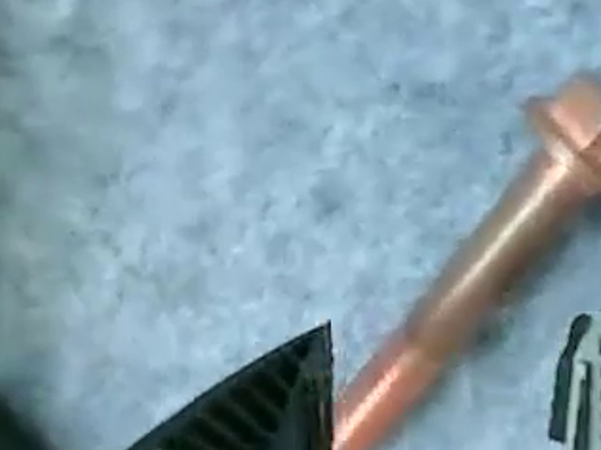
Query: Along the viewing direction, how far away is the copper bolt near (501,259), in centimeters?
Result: 12.8 cm
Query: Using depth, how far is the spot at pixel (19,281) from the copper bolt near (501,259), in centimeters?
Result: 7.7 cm
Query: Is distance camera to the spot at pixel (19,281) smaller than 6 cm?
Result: No
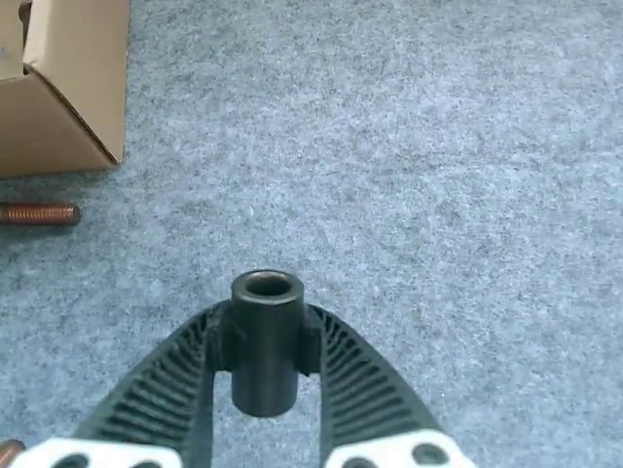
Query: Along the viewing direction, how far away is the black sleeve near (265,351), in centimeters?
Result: 10.9 cm
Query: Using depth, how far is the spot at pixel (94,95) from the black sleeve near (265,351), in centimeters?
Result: 13.2 cm
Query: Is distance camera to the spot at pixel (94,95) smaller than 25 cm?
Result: Yes
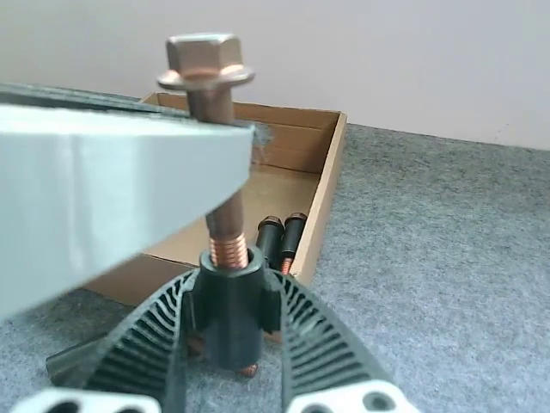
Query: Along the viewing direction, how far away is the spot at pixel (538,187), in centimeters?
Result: 34.7 cm
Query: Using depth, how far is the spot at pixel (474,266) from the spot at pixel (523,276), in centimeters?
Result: 3.1 cm
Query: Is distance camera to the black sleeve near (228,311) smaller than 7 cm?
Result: No
